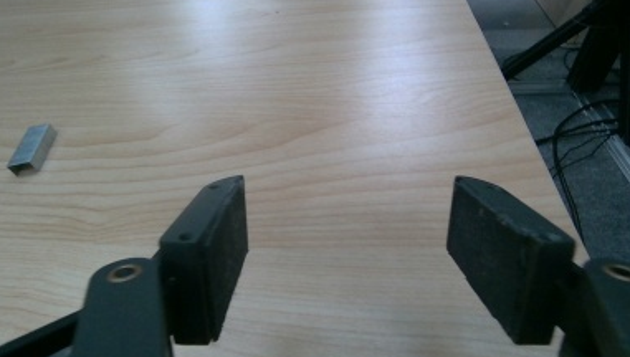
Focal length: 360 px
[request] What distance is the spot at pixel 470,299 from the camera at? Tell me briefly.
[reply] The z-distance from the camera to the spot at pixel 470,299 is 0.125 m.
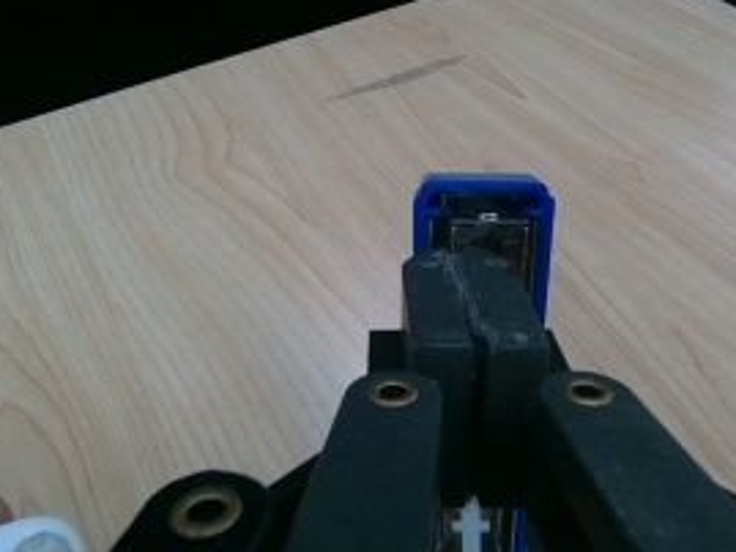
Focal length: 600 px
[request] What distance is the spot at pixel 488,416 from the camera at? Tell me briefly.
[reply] The z-distance from the camera to the spot at pixel 488,416 is 0.078 m.
